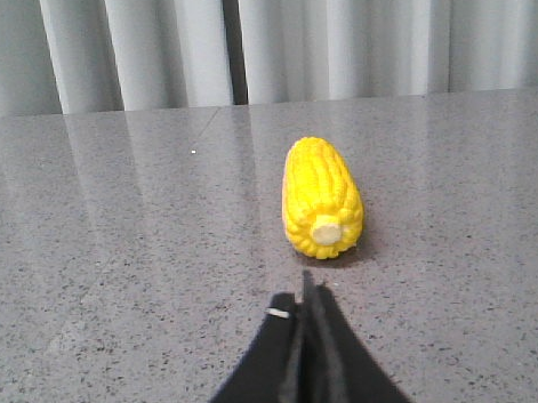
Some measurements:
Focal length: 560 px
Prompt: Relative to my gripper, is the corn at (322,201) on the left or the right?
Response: Easy: right.

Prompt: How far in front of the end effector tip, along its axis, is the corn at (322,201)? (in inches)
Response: The corn at (322,201): 8.4 inches.

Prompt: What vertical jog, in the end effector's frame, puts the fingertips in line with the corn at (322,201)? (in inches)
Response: It's 2.3 inches down in the gripper's frame.

